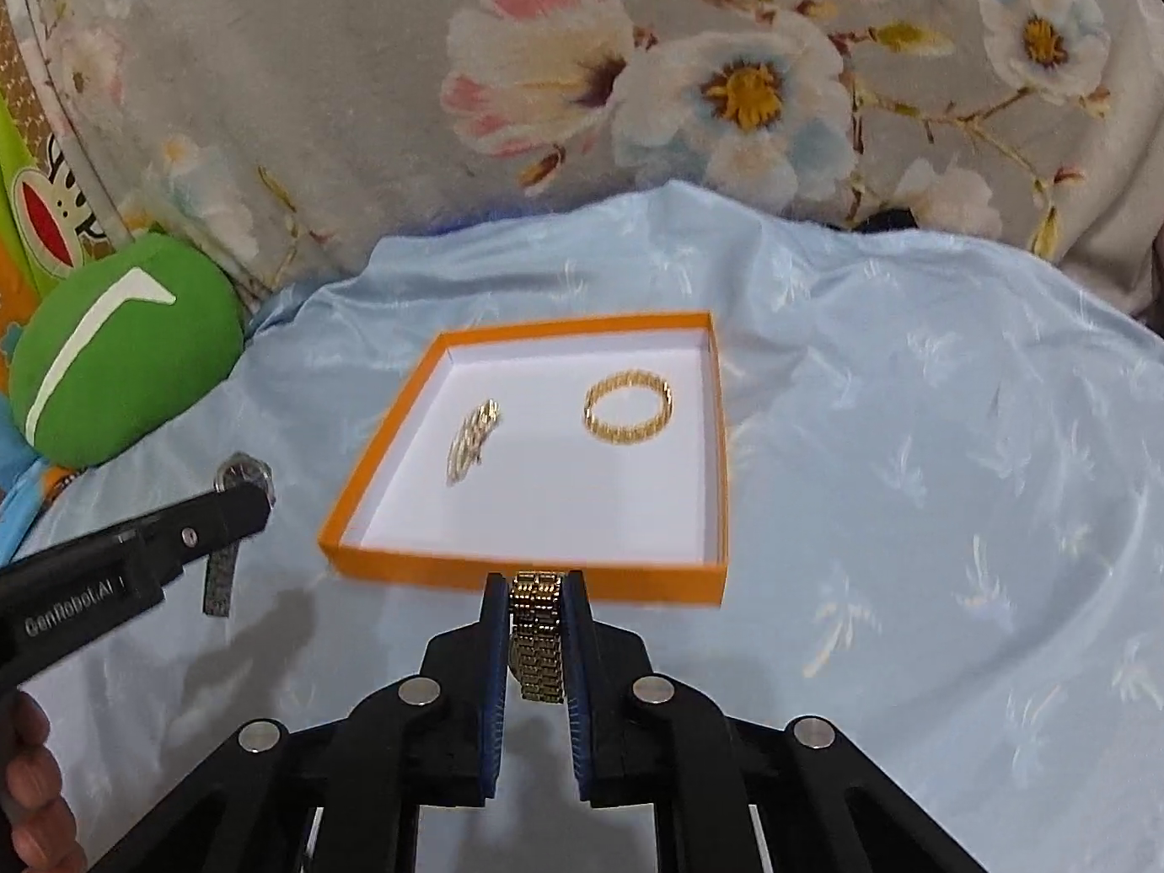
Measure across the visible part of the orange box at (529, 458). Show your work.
True span: about 21.6 cm
Edge pixels: (360, 458), (725, 458)
Span in pixels = 725 - 360 = 365 px
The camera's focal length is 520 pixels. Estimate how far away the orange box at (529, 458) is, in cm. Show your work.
Distance from the camera = focal length * true span / span in pixels = 520 * 21.6 / 365 = 30.8 cm
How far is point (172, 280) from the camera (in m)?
0.507
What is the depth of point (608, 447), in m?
0.308
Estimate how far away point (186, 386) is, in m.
0.504
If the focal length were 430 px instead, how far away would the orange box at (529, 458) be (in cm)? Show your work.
Distance from the camera = focal length * true span / span in pixels = 430 * 21.6 / 365 = 25.4 cm
